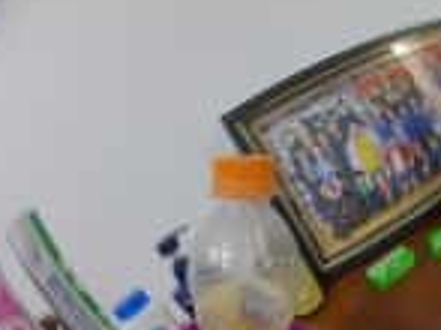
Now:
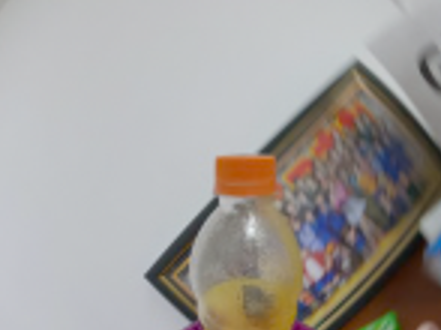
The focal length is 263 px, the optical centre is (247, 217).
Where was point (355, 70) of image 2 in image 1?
out of view
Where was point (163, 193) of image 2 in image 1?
[258, 52]
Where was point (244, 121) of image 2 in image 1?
[352, 21]
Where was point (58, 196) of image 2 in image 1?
[130, 37]
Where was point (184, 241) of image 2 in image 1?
[280, 90]
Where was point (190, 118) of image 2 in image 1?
[303, 1]
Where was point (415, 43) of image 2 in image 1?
out of view
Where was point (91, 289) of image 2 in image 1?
[132, 140]
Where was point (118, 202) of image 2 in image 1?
[204, 50]
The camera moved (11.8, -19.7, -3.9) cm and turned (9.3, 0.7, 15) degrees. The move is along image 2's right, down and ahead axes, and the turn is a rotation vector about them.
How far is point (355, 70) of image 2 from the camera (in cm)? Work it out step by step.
Same point in image 1: out of view, so can't triangulate
Estimated depth ≈ 42.5 cm
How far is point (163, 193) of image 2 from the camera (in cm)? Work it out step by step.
Same point in image 1: (258, 52)
Lens distortion: too large to triangulate
Estimated depth ≈ 53.2 cm
